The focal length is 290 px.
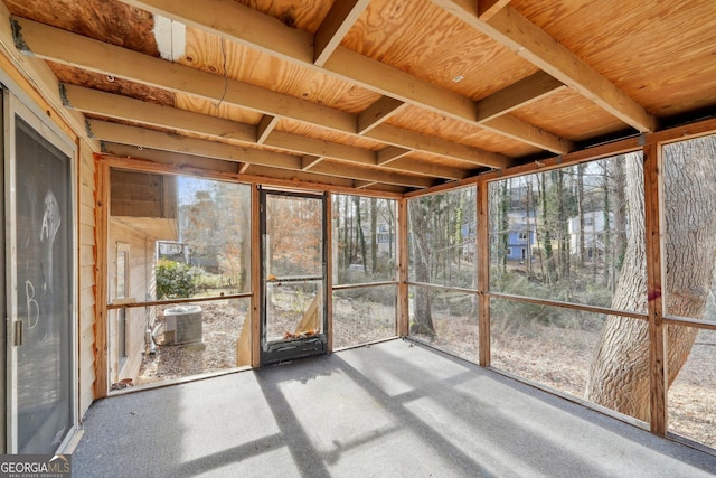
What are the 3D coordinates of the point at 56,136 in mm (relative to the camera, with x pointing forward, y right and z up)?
(1916, -2009, 686)

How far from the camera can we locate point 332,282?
418 cm

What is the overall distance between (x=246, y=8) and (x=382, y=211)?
4.05 meters

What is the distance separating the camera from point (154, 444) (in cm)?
216

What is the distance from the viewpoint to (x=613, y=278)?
4.12m

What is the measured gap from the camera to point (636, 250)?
10.4 ft

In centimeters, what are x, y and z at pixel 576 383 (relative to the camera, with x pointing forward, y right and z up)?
(434, 330, -218)

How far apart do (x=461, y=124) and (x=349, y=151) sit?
111cm

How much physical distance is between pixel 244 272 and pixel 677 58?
13.2 feet

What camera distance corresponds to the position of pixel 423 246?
607 centimetres

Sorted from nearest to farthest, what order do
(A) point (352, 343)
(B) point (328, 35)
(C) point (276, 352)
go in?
(B) point (328, 35)
(C) point (276, 352)
(A) point (352, 343)

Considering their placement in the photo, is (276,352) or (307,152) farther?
(276,352)

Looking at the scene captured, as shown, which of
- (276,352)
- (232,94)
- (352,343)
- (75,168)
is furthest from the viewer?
(352,343)

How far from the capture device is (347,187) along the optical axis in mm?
4227

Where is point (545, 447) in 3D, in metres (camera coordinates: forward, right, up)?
(2.15, 1.40, -1.55)

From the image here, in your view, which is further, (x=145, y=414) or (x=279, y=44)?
(x=145, y=414)

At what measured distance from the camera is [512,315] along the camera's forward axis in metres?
5.19

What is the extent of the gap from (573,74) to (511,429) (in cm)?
257

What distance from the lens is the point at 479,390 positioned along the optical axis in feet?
9.90

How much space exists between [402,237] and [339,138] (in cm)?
250

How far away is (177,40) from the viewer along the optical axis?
140cm

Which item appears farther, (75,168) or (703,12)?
(75,168)

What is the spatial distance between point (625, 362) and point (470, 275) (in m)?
2.35
